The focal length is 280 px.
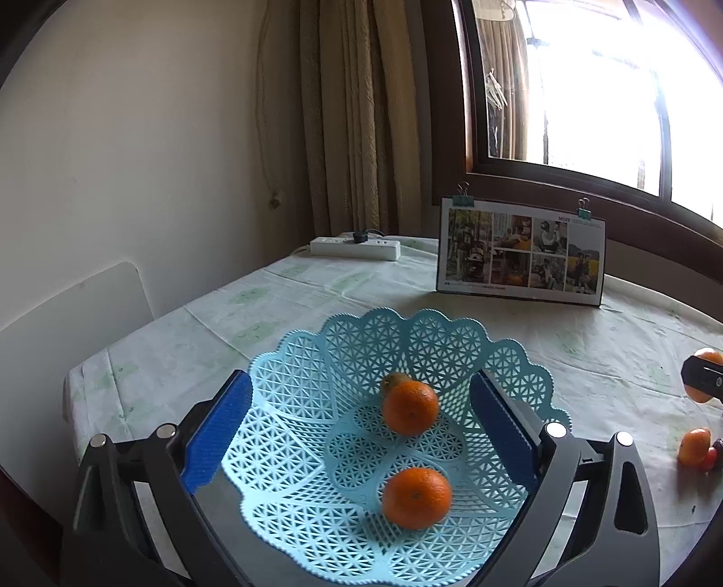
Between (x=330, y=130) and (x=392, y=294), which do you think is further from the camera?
(x=330, y=130)

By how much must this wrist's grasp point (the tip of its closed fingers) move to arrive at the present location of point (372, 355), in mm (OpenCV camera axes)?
(12, 18, 115)

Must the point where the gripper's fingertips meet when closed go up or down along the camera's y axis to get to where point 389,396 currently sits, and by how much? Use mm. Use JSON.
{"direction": "down", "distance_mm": 35}

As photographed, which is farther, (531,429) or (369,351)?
(369,351)

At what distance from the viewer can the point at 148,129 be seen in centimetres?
44.7

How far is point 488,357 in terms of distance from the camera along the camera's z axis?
208 millimetres

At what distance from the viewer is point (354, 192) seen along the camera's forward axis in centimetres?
83.2

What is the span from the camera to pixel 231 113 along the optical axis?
61.6 centimetres

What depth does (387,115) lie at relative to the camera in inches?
27.56

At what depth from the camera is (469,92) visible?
677mm

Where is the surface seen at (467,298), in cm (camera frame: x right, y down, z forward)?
(16.1, 0.3, 39.1)

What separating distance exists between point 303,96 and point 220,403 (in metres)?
0.957

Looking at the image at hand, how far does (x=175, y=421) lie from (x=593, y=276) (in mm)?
585

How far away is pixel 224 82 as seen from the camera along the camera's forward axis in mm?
556

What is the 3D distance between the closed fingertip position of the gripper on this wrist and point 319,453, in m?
0.098

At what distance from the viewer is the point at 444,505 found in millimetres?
112

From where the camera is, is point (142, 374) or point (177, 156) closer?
point (142, 374)

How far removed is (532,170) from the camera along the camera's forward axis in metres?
0.712

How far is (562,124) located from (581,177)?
10.54 inches

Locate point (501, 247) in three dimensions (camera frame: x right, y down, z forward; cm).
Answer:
(21.5, -7.3, 37.4)

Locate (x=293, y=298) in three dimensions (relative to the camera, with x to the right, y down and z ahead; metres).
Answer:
(-0.098, 0.003, 0.412)

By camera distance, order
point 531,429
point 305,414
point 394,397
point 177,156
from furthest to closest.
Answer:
point 177,156 > point 305,414 > point 394,397 > point 531,429

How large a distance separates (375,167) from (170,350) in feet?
2.332

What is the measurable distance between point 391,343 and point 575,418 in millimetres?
192

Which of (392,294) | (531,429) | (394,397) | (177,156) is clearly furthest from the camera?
(177,156)

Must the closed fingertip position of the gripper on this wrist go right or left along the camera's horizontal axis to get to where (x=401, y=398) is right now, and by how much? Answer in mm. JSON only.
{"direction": "right", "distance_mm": 30}

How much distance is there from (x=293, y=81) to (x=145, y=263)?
744 mm
